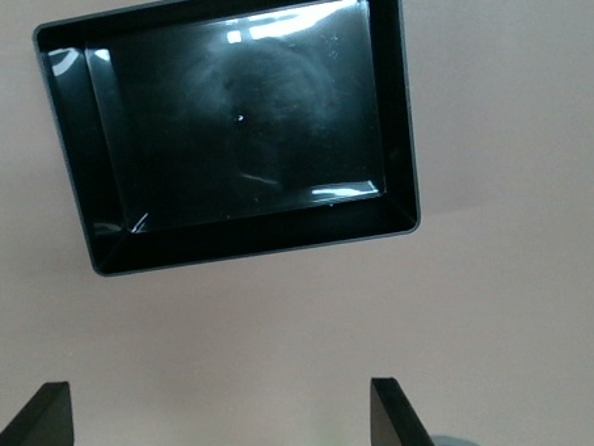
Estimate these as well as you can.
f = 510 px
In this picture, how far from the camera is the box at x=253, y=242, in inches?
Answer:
20.4in
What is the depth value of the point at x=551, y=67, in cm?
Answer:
54.9cm
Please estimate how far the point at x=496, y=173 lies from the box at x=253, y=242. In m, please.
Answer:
0.283m
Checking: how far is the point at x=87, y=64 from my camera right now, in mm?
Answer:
523mm
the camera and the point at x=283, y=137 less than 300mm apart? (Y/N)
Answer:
N
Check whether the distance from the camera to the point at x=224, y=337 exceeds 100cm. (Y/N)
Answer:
N
